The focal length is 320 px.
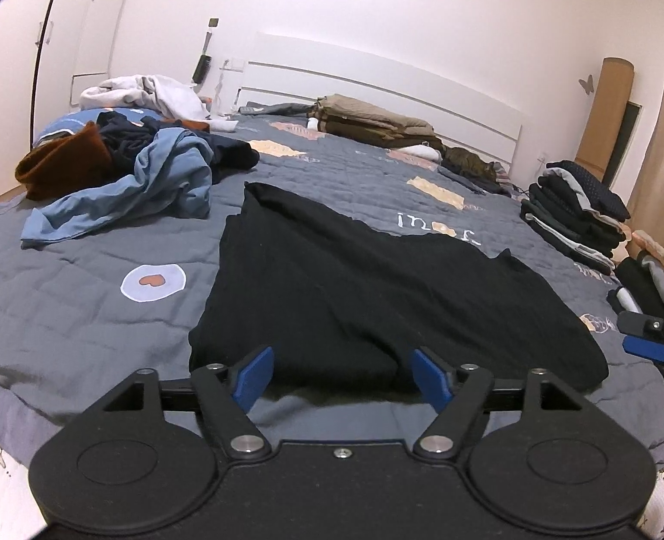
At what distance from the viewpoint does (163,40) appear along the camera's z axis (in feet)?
5.052

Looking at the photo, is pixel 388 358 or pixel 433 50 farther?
pixel 433 50

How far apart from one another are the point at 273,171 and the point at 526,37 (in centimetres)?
206.4

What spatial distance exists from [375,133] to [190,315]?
1437 millimetres

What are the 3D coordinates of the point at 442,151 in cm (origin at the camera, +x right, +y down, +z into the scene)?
(61.1, -66.6, 164.7)

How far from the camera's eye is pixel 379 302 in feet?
1.042

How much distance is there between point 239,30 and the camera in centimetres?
153.7

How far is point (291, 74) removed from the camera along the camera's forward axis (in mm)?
1636

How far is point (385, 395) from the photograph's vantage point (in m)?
0.245

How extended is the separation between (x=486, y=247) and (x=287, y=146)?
731 mm

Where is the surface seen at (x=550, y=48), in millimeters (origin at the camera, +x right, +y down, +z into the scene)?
(1484, -1538, 1423)

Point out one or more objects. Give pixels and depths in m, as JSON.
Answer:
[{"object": "black garment", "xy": [377, 290], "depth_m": 0.348}]

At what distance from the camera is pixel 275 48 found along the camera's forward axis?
1574 mm

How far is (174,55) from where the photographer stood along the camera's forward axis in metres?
1.602

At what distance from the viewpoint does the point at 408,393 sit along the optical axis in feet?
0.819

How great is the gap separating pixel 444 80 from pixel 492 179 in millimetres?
727

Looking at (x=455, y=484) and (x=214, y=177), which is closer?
(x=455, y=484)

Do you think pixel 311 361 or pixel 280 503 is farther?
pixel 311 361
